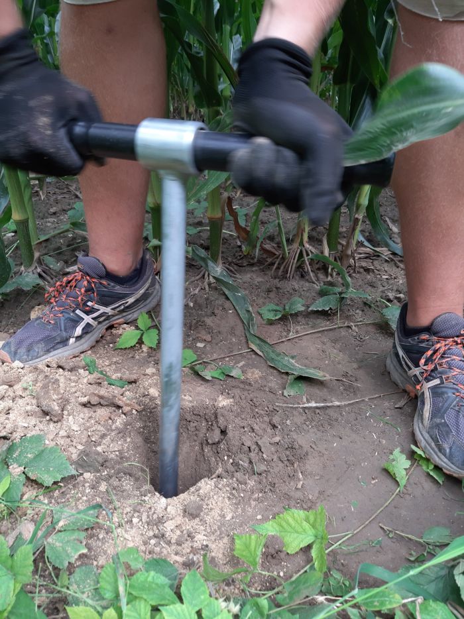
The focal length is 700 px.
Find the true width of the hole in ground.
0.126 m
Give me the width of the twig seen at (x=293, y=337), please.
0.005 m
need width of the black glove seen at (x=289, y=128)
0.112 m
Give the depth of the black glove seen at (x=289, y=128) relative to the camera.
0.683 m
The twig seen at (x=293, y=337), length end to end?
0.340 m
